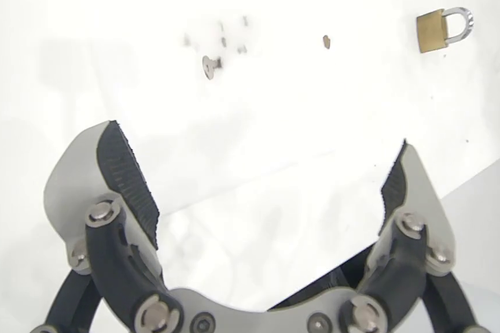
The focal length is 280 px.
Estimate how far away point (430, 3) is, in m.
0.343
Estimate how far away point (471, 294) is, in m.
0.332
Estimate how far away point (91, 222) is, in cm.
8.1
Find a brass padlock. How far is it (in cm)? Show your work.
Position in the image: (434, 37)
Edge pixels: (441, 9), (448, 44)
Size in the image = √((448 - 441)² + (44 - 9)²) = 36 px
Physical size ≈ 4.1 cm
Distance = focal length · physical size / size in the image = 280 · 4.1 / 36 = 31.9 cm
